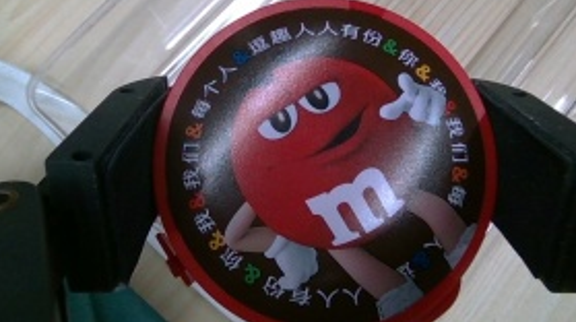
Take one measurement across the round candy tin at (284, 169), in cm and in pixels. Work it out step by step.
Real size ≈ 6.3 cm
Opposite edges: (155, 169), (494, 169)
Apparent size = 494 - 155 = 339 px
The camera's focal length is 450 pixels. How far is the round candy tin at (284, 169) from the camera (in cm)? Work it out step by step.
Distance = focal length · real size / apparent size = 450 · 6.3 / 339 = 8.4 cm
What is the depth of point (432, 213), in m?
0.080
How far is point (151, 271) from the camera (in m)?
0.226
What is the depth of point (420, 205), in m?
0.080
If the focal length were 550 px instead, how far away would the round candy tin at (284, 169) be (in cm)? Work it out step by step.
Distance = focal length · real size / apparent size = 550 · 6.3 / 339 = 10.2 cm
